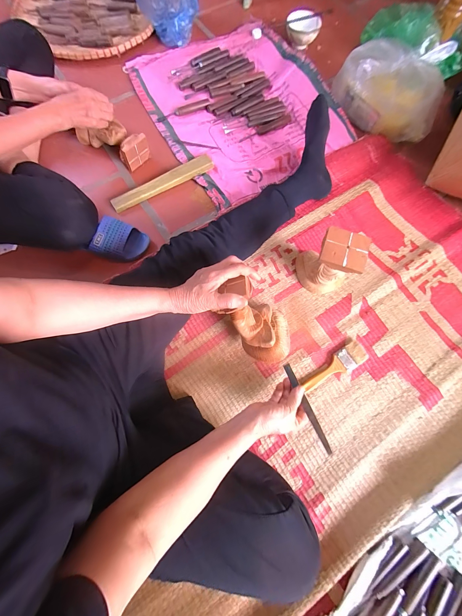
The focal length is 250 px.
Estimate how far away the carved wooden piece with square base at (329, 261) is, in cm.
52.2
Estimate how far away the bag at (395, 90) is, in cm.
67.5
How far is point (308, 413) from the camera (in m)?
0.45
